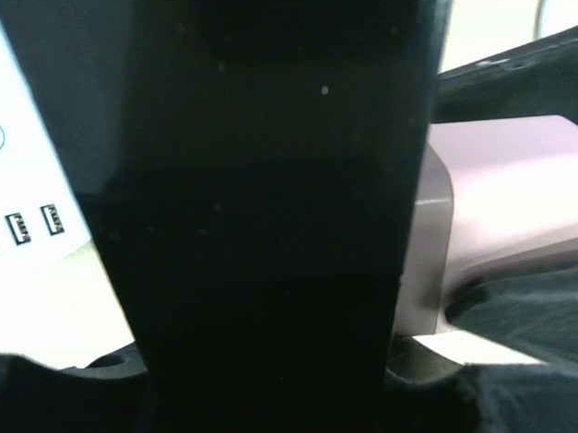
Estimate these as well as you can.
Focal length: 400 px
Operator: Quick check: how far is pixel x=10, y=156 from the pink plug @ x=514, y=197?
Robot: Looks like 17.3cm.
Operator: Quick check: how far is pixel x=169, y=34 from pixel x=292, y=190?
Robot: Looks like 1.7cm.
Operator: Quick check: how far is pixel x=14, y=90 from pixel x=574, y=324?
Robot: Looks like 19.0cm.
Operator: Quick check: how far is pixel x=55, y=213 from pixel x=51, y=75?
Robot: Looks like 15.2cm.
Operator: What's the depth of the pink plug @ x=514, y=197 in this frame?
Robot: Approximately 6.3cm.
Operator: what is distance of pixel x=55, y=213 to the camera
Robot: Approximately 16.6cm.
